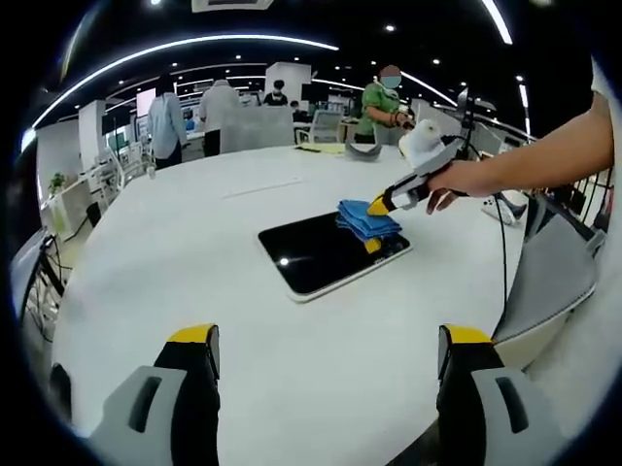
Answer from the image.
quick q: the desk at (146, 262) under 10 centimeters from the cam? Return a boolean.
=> false
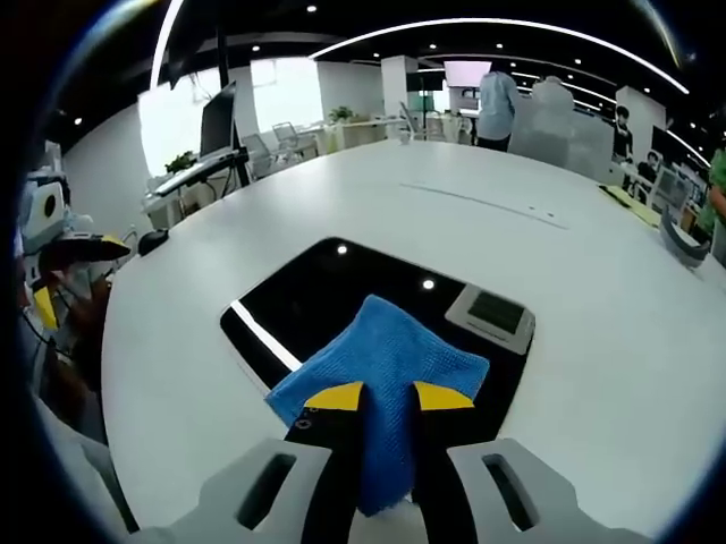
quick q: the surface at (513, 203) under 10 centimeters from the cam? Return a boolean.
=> false
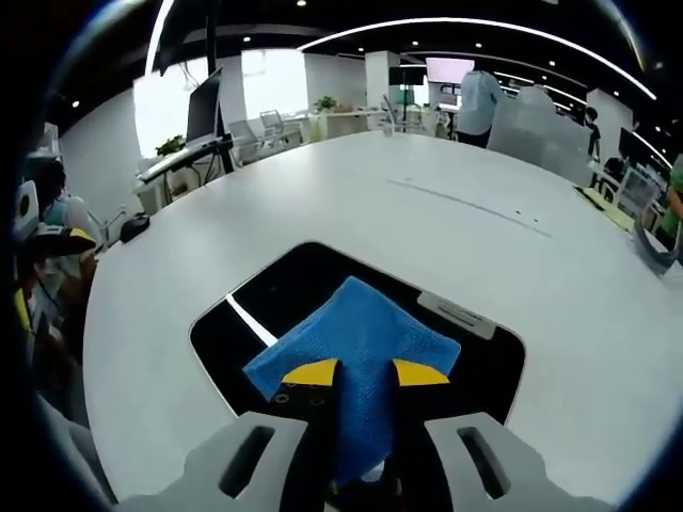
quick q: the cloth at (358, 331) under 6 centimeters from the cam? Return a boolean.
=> false
